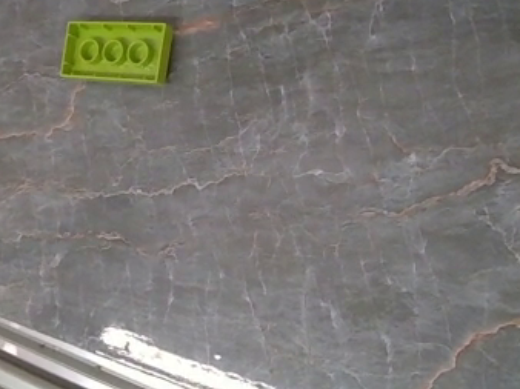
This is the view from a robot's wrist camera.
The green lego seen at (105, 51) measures 32 millimeters across.
